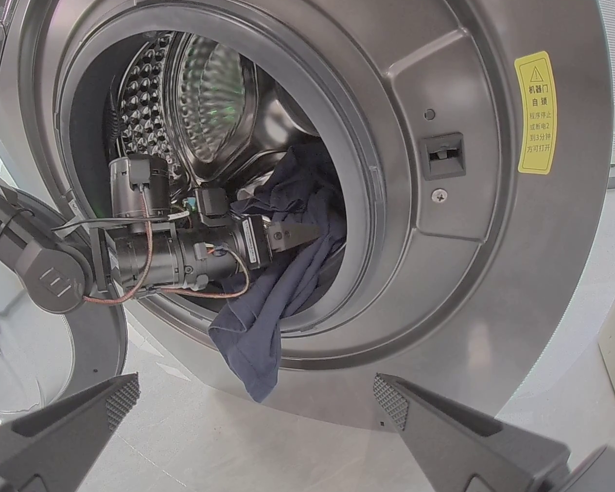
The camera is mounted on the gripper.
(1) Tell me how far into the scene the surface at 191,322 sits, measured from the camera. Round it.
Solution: 33 centimetres.
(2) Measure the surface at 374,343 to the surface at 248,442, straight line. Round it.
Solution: 41 centimetres.
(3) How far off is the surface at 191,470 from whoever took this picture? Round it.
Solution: 38 centimetres.
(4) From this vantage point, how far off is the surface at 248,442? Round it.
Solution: 42 centimetres.
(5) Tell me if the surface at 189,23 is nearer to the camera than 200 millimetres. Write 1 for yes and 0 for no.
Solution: 1
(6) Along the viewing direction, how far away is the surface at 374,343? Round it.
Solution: 23 centimetres.
